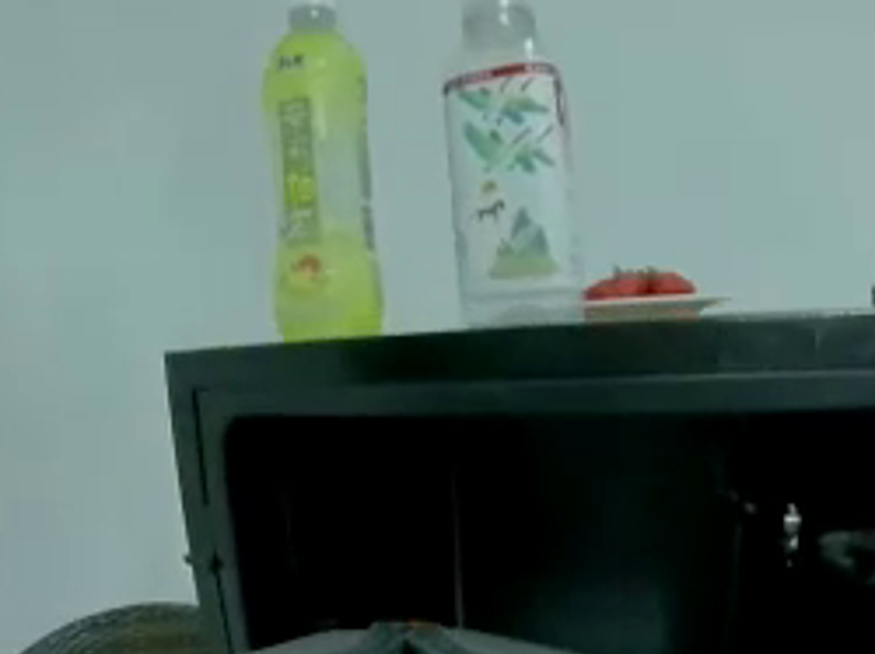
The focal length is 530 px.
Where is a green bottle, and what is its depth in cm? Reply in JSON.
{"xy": [313, 82], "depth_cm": 27.1}
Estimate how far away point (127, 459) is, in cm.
79.0
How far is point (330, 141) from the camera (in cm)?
27.6
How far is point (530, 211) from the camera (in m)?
0.234
